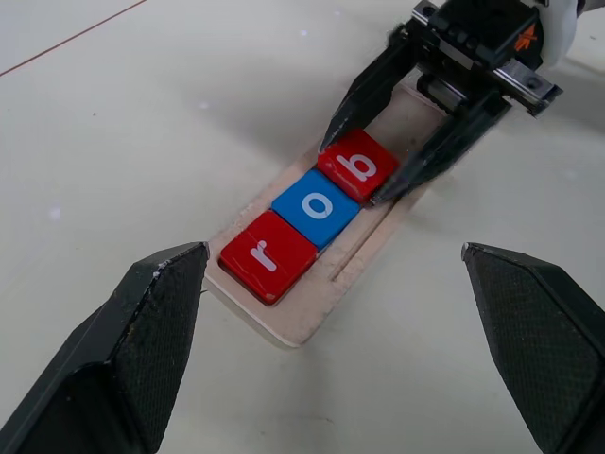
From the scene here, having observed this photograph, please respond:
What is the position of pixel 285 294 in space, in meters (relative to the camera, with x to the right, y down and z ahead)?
(-0.007, 0.027, 0.154)

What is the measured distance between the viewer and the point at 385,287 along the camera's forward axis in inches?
6.41

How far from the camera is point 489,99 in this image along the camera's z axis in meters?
0.16

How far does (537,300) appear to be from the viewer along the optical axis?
70 mm

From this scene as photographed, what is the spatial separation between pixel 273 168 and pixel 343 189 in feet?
0.12

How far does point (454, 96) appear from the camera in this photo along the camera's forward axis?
190 millimetres

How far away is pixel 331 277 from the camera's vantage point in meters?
0.16

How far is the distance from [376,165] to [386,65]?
5.3 centimetres

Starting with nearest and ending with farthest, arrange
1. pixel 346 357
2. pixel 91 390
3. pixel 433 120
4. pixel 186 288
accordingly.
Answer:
pixel 91 390 → pixel 186 288 → pixel 346 357 → pixel 433 120

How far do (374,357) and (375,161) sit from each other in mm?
90

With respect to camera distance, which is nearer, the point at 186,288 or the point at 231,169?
the point at 186,288

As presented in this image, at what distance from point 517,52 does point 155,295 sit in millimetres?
171

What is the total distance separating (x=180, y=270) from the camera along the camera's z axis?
8.2cm

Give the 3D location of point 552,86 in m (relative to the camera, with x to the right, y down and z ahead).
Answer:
(0.103, -0.058, 0.150)

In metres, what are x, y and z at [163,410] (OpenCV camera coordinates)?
(-0.027, 0.035, 0.072)

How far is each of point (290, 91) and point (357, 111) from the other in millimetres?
51

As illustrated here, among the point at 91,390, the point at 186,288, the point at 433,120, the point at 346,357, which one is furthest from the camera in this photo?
the point at 433,120

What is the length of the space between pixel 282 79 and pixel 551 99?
138mm

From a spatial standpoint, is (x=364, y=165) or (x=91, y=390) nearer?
(x=91, y=390)

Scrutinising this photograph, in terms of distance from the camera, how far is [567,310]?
0.06 m

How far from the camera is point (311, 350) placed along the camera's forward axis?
5.78 inches

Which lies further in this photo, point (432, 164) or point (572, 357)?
point (432, 164)

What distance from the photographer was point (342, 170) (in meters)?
0.18
